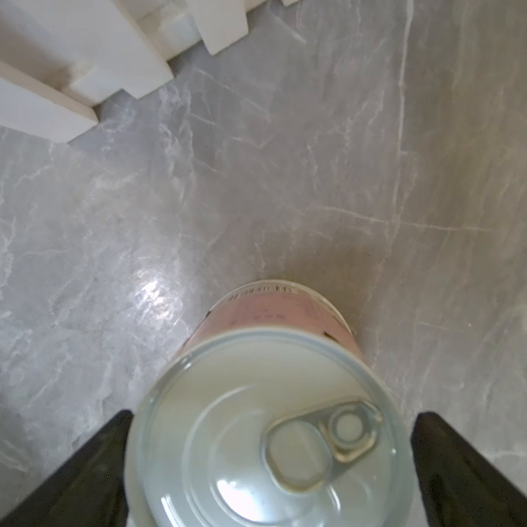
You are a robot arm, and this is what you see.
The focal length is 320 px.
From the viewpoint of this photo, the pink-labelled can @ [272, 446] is 0.08 m away.
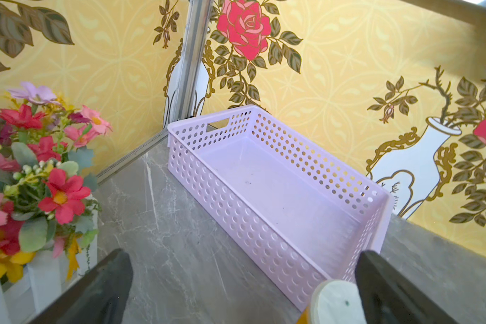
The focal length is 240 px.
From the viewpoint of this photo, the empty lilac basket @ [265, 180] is 0.49 m away.
